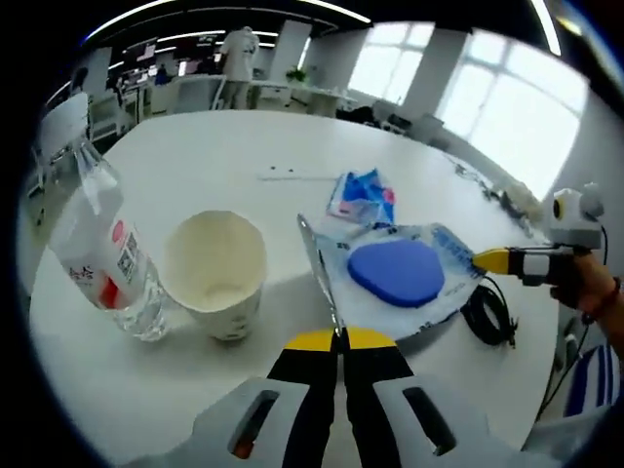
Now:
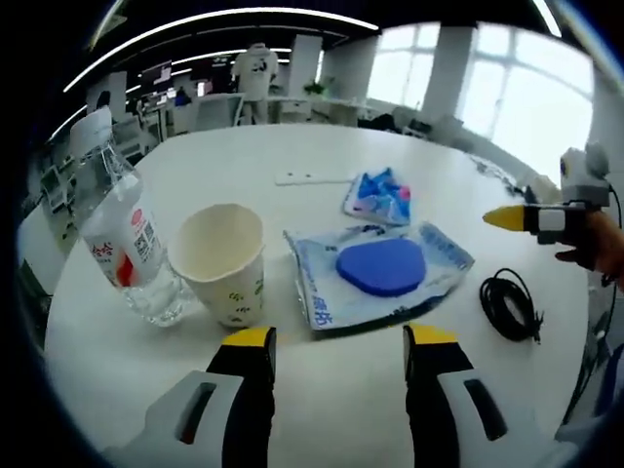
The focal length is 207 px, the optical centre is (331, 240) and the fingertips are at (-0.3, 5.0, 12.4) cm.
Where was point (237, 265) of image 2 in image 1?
[238, 285]
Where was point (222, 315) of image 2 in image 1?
[218, 330]
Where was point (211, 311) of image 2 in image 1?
[202, 324]
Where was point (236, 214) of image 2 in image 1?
[230, 222]
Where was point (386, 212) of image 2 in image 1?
[374, 216]
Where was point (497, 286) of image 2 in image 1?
[476, 292]
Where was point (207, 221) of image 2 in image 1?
[198, 230]
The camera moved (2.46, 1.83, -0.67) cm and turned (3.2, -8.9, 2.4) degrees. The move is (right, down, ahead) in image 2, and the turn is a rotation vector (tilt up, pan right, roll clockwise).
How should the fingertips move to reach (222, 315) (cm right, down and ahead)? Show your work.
Match in image 1: (218, 330)
Lens distortion: large, but it has little effect on this depth
Without the rotation = (218, 330) rotated by (-3.2, 8.9, -2.4) degrees = (258, 341)
Disparity in x = 258 - 222 = 36 px
Pixels from centre = 258 - 331 = -73 px
Depth = (focal length · move right - pixels from centre · move ahead) / disparity = (207 · 2.46 - (-73) · (-0.67)) / 36 = (509.22 - 48.91) / 36 = 460.31 / 36 = 12.8 cm
Right of the camera ≈ -7.9 cm
Down from the camera ≈ 5.5 cm
Offset = (right, down, depth) - fingertips = (-7.9, 5.5, 12.8) - (-0.3, 5.0, 12.4) = (-7.6, 0.5, 0.4) cm
Would closing now pinch that exact spot? no
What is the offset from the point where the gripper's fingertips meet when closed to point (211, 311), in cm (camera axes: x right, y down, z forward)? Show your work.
Match in image 1: (202, 324)
Lens distortion: large, but it has little effect on this depth
Without the rotation = (202, 324) rotated by (-3.2, 8.9, -2.4) degrees = (244, 335)
Disparity in x = 244 - 211 = 33 px
Pixels from centre = 244 - 331 = -87 px
Depth = (focal length · move right - pixels from centre · move ahead) / disparity = (207 · 2.46 - (-87) · (-0.67)) / 33 = (509.22 - 58.29) / 33 = 450.93 / 33 = 13.7 cm
Right of the camera ≈ -9.6 cm
Down from the camera ≈ 5.7 cm
Offset = (right, down, depth) - fingertips = (-9.6, 5.7, 13.7) - (-0.3, 5.0, 12.4) = (-9.3, 0.7, 1.3) cm
Would closing now pinch that exact spot? no
